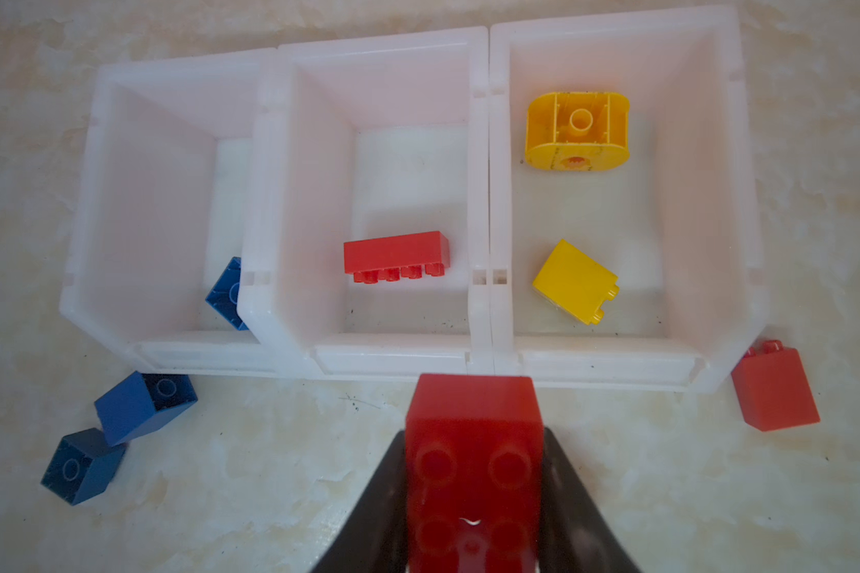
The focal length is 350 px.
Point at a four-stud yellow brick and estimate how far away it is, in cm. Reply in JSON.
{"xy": [574, 281], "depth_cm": 20.1}
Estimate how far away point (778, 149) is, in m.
0.23
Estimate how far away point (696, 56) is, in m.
0.18
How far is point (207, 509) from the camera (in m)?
0.25
